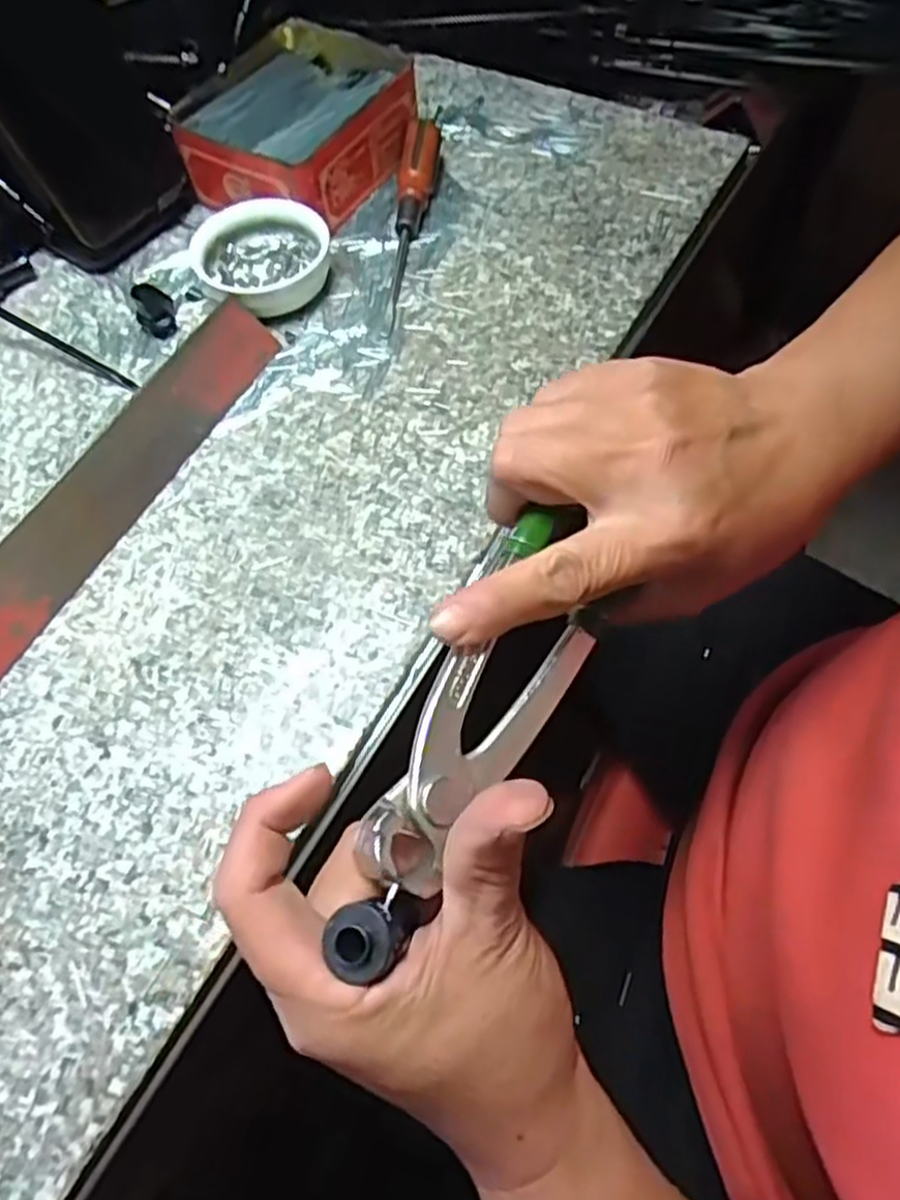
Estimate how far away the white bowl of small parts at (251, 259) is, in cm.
42.0
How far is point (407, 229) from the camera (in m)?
0.43
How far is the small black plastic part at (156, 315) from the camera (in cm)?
41.0
